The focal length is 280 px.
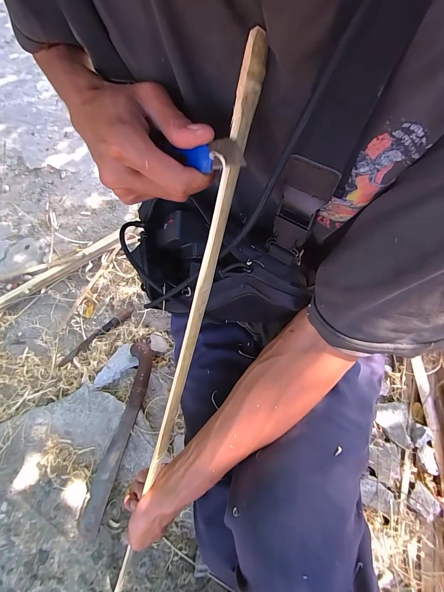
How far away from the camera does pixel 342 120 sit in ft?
0.54

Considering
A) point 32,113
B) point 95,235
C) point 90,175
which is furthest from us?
point 32,113

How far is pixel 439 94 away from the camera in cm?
14.0

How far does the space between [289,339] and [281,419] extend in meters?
0.08

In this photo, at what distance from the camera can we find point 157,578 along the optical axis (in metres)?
0.56

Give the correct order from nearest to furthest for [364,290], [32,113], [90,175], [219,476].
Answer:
[364,290] → [219,476] → [90,175] → [32,113]

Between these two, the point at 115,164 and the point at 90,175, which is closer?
the point at 115,164

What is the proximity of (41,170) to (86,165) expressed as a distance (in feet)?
0.65

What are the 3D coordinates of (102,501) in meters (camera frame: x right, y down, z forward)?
(-0.255, 0.436, 0.602)

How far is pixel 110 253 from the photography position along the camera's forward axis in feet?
2.98

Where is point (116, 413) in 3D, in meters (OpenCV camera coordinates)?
(-0.257, 0.285, 0.688)

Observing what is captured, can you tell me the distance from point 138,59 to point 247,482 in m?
0.36

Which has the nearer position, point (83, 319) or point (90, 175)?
point (83, 319)

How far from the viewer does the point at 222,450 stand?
0.980 feet

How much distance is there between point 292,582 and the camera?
208 millimetres

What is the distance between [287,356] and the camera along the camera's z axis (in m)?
0.27

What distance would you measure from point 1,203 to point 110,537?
3.809ft

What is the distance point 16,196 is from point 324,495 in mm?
1335

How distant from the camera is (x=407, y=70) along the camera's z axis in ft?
0.46

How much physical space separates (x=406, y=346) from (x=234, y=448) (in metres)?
0.19

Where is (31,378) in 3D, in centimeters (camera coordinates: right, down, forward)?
(-51.0, 22.1, 75.7)

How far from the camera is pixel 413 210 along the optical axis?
0.553 ft
